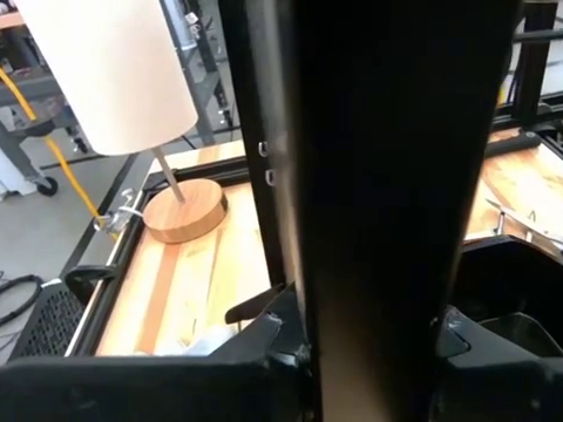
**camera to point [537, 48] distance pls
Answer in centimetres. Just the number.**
61.0

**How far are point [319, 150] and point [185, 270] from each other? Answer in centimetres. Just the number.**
55.3

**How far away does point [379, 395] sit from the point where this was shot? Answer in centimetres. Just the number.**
6.7

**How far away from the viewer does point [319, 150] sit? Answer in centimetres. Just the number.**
4.4

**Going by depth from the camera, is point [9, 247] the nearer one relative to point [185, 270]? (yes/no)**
no

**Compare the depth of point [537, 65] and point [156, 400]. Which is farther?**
point [537, 65]

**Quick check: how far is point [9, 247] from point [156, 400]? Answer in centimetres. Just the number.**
293.9

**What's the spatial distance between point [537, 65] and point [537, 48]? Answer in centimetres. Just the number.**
2.7

